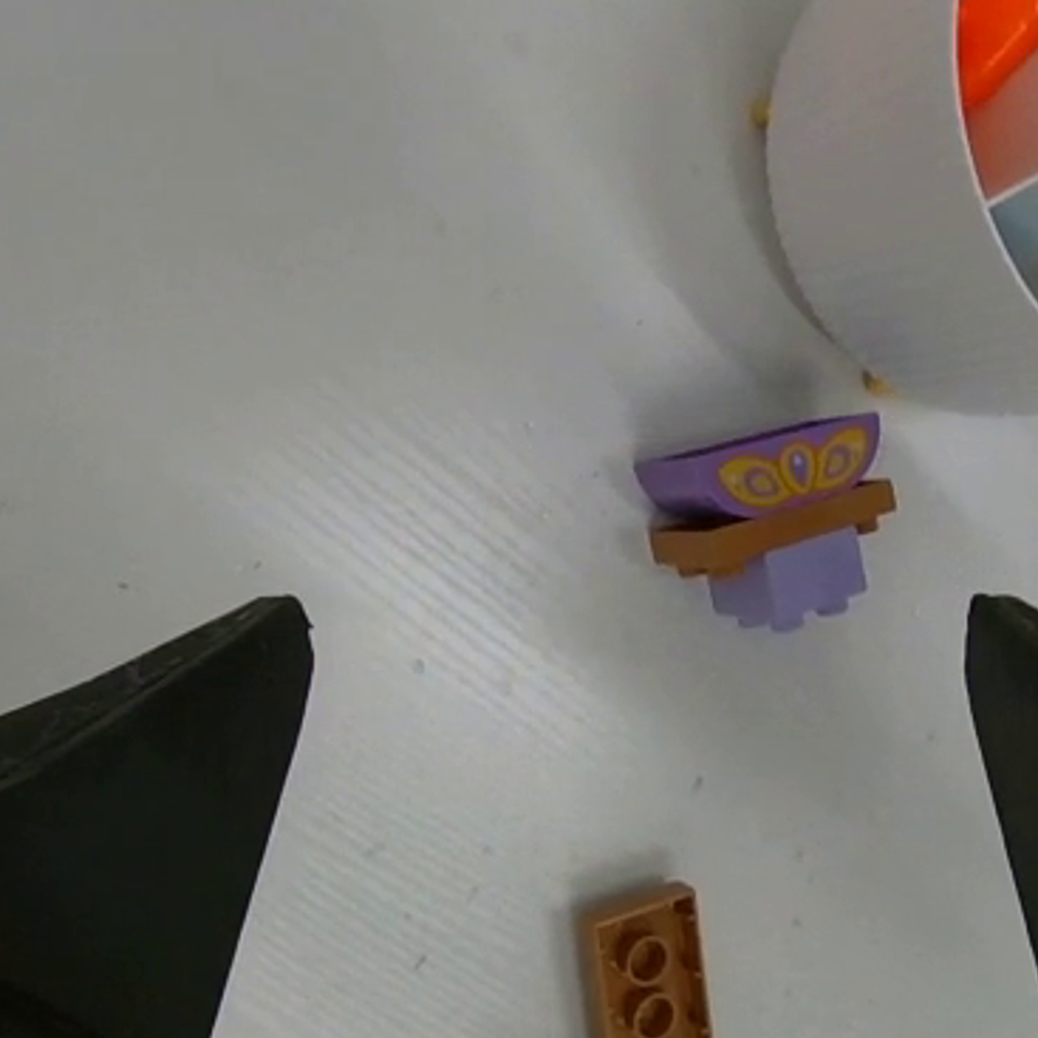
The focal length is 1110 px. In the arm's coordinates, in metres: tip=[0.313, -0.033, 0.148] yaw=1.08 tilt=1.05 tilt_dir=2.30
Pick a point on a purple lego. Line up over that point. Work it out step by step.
Purple lego: at (813, 575)
Spot straight below the gripper: (354, 600)
Offset right in the picture ≈ 0.114 m
Offset up in the picture ≈ 0.005 m
Picture right, in the arm's axes = (cos(yaw), sin(yaw)) = (cos(1.08), sin(1.08)) = (0.471, 0.882)
Picture up, in the arm's axes = (-sin(yaw), cos(yaw)) = (-0.882, 0.471)
Move = offset right × picture right + offset up × picture up = 0.114 × (0.471, 0.882) + 0.005 × (-0.882, 0.471) = (0.049, 0.103) m
Goal = tip + move = (0.313, -0.033) + (0.049, 0.103) = (0.362, 0.070) m
Length of the move = √(0.049² + 0.103²) = 0.114 m
Lined up already (within 0.02 m)? 0.114 ≥ 0.02, so no
